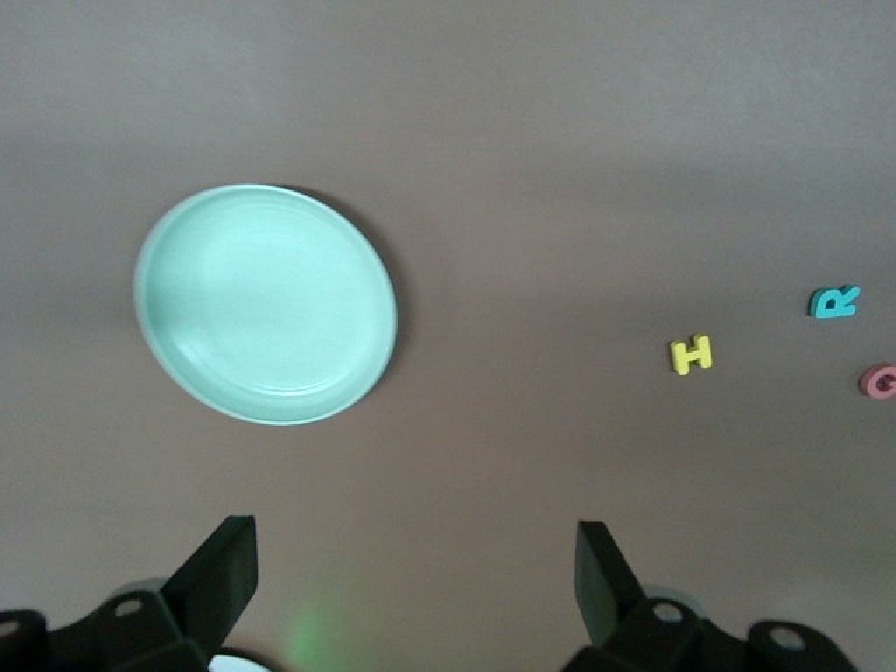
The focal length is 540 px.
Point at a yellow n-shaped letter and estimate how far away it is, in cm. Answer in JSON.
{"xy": [702, 353], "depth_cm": 46.9}
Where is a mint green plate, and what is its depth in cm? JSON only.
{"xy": [266, 297], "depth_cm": 44.2}
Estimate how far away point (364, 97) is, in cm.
39.0
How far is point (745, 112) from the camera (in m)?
0.40
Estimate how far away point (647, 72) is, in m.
0.39
